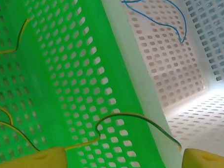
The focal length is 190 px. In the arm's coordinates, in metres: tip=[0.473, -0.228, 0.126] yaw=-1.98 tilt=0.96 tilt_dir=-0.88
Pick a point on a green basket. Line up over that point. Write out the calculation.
Green basket: pixel (58, 41)
Going straight down, the gripper lands at: (63, 158)
Offset right in the picture ≈ -0.028 m
Offset up in the picture ≈ 0.087 m
Picture right, in the arm's axes = (cos(yaw), sin(yaw)) = (cos(-1.98), sin(-1.98)) = (-0.398, -0.917)
Picture up, in the arm's axes = (-sin(yaw), cos(yaw)) = (0.917, -0.398)
Move = offset right × picture right + offset up × picture up = -0.028 × (-0.398, -0.917) + 0.087 × (0.917, -0.398) = (0.091, -0.009) m
New position = tip + move = (0.473, -0.228) + (0.091, -0.009) = (0.564, -0.237) m
Length of the move = √(0.091² + (-0.009)²) = 0.091 m
Lined up to begin with (within 0.02 m)? 0.091 ≥ 0.02, so no
